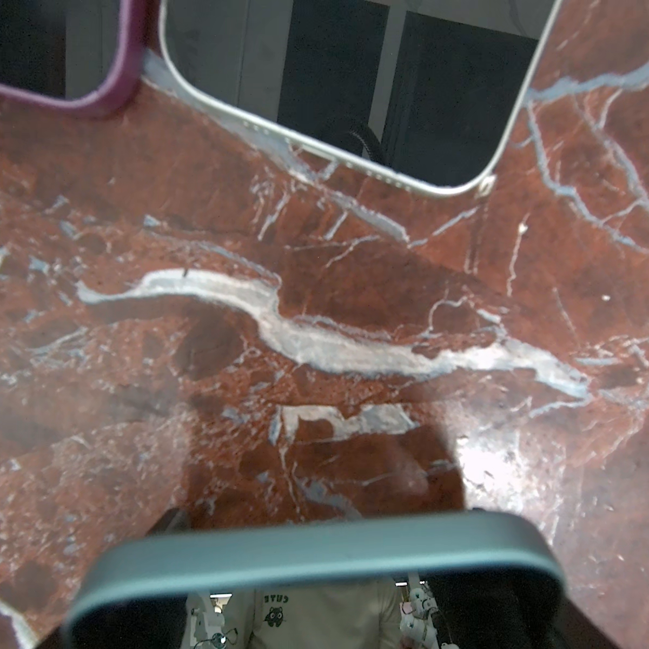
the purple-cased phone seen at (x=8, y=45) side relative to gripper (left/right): left
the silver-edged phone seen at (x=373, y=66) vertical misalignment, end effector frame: up: 0.10 m
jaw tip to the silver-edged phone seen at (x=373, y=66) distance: 0.10 m
